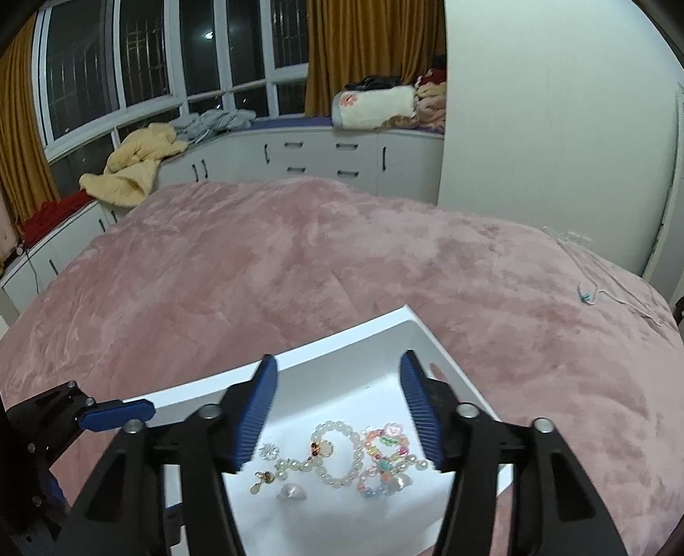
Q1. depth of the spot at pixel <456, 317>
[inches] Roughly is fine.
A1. around 14 in

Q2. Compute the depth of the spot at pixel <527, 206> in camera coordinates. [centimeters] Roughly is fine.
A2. around 92 cm

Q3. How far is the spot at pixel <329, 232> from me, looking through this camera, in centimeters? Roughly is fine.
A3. around 50 cm

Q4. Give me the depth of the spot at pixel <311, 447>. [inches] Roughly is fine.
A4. around 9 in

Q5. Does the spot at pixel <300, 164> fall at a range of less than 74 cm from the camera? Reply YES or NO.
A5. NO

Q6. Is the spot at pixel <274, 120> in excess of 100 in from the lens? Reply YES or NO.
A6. NO

